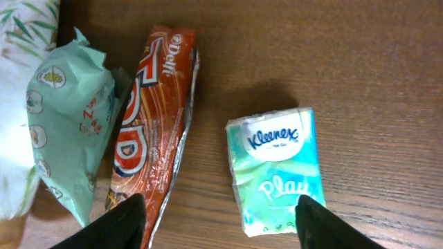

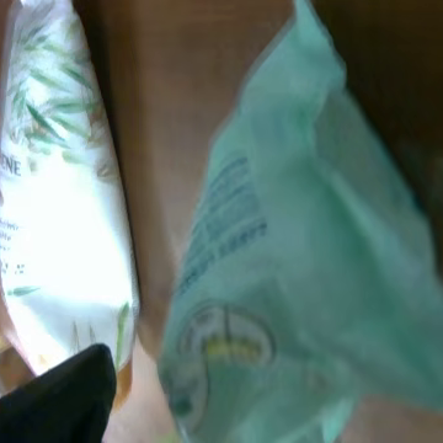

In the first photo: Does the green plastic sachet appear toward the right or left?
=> left
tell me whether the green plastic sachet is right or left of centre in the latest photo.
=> right
